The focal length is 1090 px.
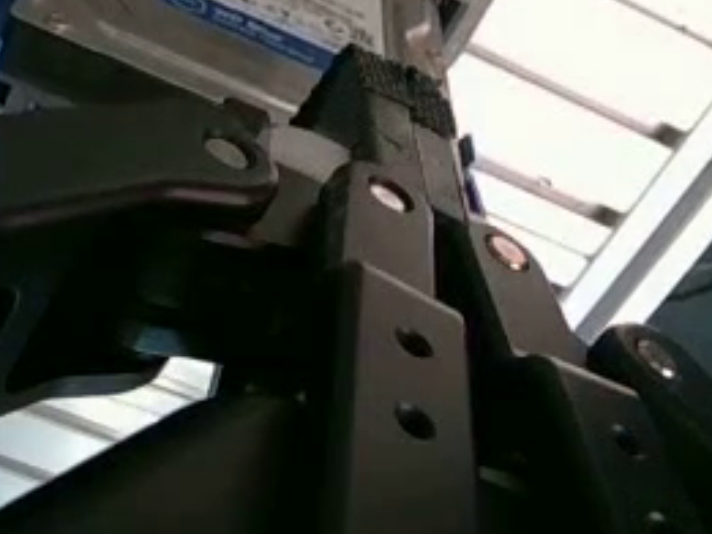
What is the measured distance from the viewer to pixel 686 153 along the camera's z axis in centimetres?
40.2

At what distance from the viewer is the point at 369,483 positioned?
0.259 ft

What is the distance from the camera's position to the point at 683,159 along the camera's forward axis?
15.88 inches

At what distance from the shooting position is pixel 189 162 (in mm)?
109

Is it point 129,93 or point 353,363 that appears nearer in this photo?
point 353,363

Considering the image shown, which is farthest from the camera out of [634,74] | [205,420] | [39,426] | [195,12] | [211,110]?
[39,426]

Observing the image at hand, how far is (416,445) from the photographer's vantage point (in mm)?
86

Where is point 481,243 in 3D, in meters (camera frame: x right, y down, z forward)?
(0.015, -0.003, 0.131)

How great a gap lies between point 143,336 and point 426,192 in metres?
0.045

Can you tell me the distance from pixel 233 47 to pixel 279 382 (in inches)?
5.25

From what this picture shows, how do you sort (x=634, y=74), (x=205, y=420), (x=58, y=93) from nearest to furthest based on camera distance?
(x=205, y=420)
(x=58, y=93)
(x=634, y=74)

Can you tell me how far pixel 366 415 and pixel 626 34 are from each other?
316 mm

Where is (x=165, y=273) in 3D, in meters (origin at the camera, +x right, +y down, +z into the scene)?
(-0.019, 0.001, 0.109)

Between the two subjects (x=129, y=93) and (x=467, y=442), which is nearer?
(x=467, y=442)

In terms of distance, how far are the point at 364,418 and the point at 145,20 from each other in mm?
159

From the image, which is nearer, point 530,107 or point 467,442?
point 467,442

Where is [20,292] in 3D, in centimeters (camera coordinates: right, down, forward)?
(-3.1, 0.2, 9.8)

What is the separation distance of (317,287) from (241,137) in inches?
0.88

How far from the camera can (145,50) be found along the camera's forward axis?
0.215m

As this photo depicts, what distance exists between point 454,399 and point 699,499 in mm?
34

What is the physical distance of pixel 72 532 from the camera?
73 millimetres

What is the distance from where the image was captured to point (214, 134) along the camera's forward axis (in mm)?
117

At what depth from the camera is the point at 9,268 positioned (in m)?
0.094
